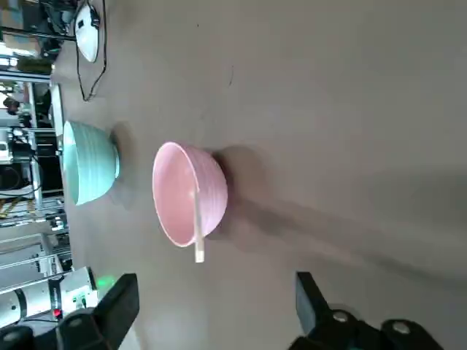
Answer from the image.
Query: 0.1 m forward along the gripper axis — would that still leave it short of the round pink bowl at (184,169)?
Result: yes
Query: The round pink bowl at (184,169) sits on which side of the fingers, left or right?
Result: left
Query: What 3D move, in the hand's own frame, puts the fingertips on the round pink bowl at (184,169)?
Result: 0.057 m left; 0.039 m up; 0.214 m forward
